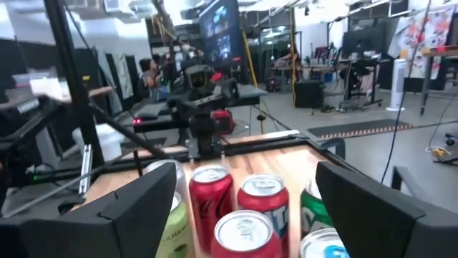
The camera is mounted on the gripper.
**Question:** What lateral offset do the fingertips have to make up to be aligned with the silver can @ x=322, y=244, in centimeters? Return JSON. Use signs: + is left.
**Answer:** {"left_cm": -6.0}

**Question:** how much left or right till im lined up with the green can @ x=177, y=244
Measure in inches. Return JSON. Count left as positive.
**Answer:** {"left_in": 2.7}

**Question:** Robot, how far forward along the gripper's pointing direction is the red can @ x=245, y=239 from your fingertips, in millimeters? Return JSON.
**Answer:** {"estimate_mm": 63}

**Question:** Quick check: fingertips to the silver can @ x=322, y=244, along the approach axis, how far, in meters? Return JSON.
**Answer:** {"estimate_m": 0.036}

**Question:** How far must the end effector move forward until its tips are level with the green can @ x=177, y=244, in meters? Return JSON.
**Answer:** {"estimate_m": 0.103}

